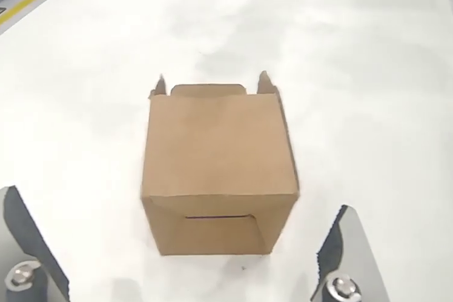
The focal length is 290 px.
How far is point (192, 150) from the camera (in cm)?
16.0
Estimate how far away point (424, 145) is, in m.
0.256
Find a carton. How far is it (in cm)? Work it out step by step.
Location: (215, 171)
Edges: (143, 164), (295, 163)
Span in pixels = √((295 - 143)² + (164 - 163)²) = 152 px
Physical span ≈ 8.0 cm
Depth = focal length × physical span / span in pixels = 290 × 8.0 / 152 = 15.3 cm
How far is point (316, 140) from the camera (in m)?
0.265
